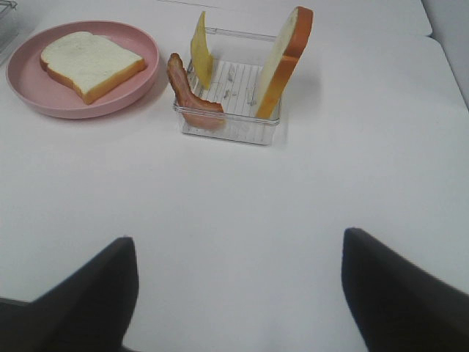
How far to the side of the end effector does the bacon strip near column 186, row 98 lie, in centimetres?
5.2 cm left
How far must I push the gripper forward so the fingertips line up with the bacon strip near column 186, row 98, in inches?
13.8 in
